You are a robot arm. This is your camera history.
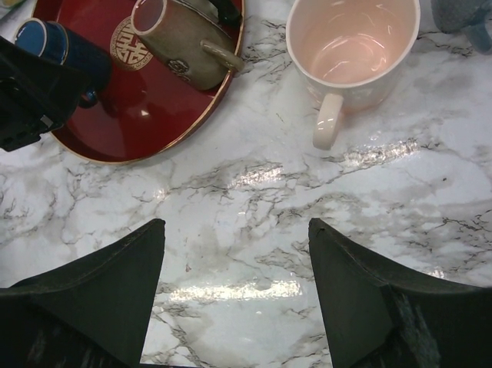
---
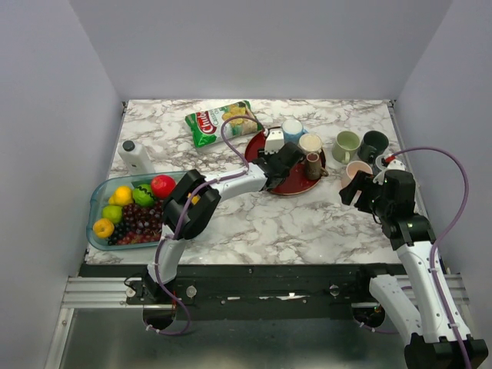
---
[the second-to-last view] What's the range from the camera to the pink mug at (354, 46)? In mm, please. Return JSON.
{"result_mm": 285}
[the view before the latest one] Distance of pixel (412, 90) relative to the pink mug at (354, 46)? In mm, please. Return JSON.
{"result_mm": 68}
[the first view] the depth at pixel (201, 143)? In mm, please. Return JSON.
{"result_mm": 334}
